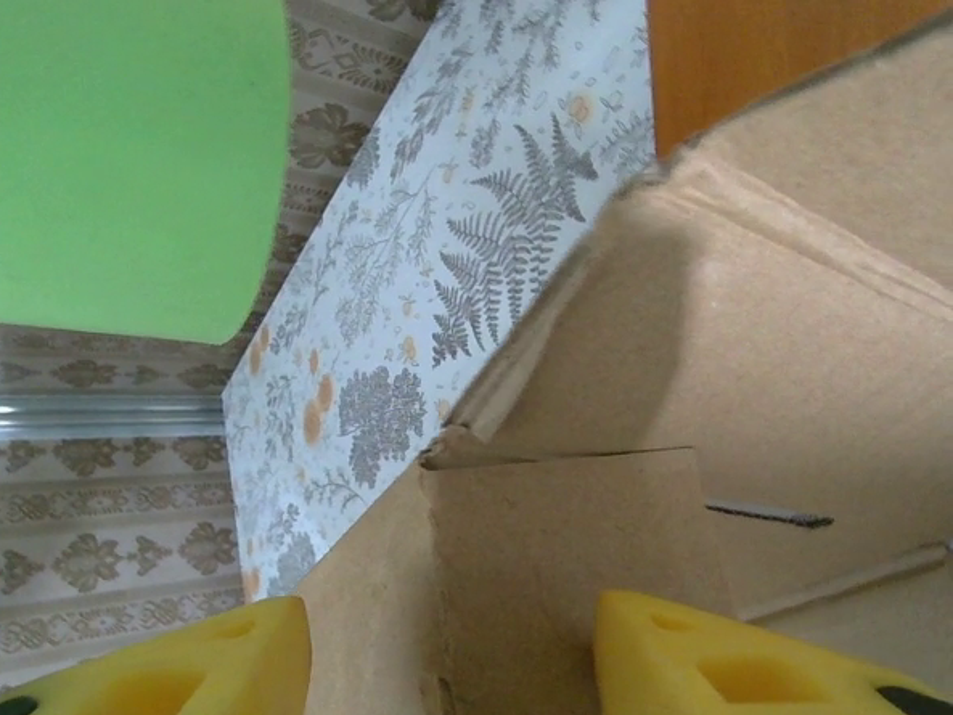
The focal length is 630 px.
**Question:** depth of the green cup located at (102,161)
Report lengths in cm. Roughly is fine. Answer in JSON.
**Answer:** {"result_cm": 10}

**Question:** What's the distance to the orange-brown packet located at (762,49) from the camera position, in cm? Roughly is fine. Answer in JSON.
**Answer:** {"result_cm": 20}

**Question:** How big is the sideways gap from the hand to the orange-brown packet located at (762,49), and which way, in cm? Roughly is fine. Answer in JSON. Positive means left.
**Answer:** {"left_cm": -10}

